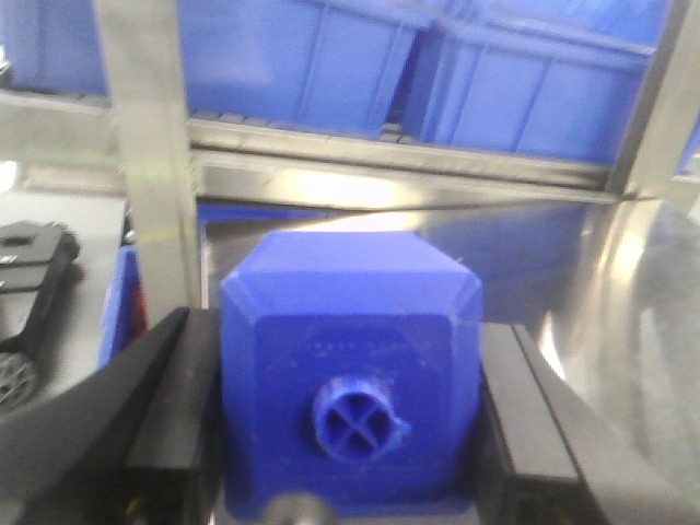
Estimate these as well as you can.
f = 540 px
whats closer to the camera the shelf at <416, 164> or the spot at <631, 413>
The spot at <631, 413>.
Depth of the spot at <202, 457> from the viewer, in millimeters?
76 mm.
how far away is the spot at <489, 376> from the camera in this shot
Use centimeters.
9 cm.
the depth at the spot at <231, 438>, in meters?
0.09 m.
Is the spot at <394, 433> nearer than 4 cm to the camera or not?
No.
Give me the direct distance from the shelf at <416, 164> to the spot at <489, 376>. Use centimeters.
57 cm.
